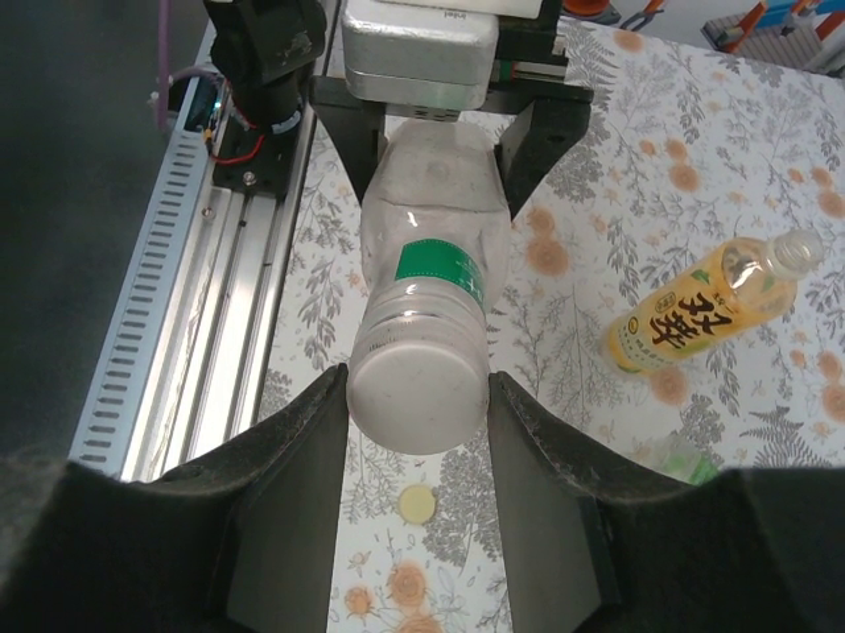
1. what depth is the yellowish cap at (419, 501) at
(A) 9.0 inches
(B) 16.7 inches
(B) 16.7 inches
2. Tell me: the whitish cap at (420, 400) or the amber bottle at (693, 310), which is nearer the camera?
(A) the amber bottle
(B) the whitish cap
(B) the whitish cap
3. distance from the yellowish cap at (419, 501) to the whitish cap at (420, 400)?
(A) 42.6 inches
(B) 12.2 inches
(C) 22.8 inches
(B) 12.2 inches
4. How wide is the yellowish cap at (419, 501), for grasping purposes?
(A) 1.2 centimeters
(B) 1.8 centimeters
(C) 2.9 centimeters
(C) 2.9 centimeters
